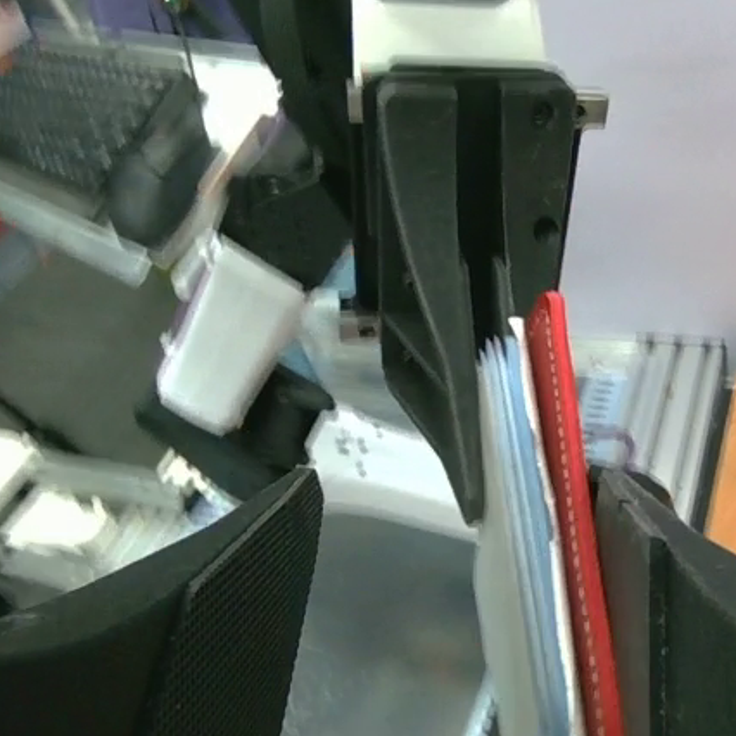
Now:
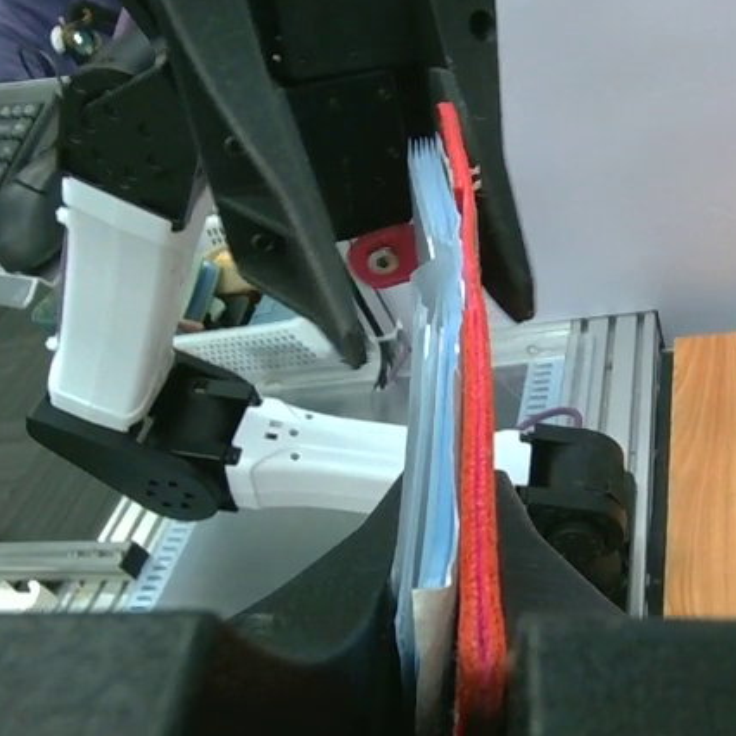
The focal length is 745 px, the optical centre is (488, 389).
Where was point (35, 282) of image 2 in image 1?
[146, 262]
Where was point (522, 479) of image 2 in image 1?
hidden
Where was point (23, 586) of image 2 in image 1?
[88, 502]
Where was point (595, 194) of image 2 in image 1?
[684, 226]
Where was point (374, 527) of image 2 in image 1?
on the gripper
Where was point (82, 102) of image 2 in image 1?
moved
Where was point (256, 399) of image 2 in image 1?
[333, 395]
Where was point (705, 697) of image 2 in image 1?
on the gripper
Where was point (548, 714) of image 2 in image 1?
on the gripper
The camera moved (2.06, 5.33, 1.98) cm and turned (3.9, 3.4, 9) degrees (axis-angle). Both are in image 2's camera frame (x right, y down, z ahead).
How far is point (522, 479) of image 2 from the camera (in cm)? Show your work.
Same point in image 1: hidden, so can't triangulate
Depth by eye ~ 48.3 cm
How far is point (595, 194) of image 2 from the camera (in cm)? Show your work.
Same point in image 1: (684, 226)
Lens distortion: small
With the camera's turn undone = (684, 226) rotated by (-3.9, -3.4, -9) degrees = (612, 256)
Shift in y = 256 - 194 = 62 px
Pixels from centre = 256 - 389 = -133 px
Depth = (focal length * move down - pixels from centre * move ahead) / shift = (745 * 5.33 - (-133) * 1.98) / 62 = (3970.85 - (-263.34)) / 62 = 4234.19 / 62 = 68.3 cm
